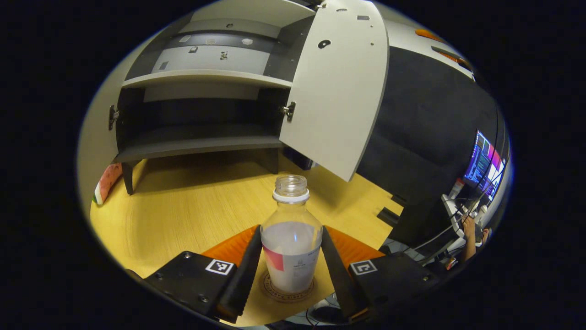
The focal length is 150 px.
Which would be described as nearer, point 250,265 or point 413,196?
point 250,265

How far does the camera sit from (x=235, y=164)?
47.9cm

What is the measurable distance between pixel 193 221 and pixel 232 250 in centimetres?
22.5

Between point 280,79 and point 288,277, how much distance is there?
439 mm

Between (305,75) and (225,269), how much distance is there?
42.4cm

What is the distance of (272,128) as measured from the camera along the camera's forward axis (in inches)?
18.36

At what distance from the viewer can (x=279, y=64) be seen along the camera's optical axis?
0.407 m

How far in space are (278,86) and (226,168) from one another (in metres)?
0.332

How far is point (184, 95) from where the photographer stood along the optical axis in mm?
353

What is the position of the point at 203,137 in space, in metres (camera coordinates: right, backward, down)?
(-0.243, -0.342, -0.093)

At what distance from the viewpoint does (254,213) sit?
0.307 metres

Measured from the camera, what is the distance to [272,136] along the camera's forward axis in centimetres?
43.1

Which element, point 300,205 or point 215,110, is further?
point 215,110

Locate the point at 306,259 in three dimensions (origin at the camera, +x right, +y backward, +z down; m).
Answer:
(0.013, -0.113, 0.099)

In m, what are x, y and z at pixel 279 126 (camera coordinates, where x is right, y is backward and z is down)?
(-0.039, -0.428, -0.142)

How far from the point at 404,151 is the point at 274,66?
0.923 m

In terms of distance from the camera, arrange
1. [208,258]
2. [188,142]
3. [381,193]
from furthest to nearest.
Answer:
[381,193]
[188,142]
[208,258]

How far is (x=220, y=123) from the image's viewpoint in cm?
49.2

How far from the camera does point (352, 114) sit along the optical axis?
0.774 ft

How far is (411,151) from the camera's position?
0.714m

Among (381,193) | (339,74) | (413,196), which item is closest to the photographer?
(339,74)

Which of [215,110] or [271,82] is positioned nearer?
[271,82]

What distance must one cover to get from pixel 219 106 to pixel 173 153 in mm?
309
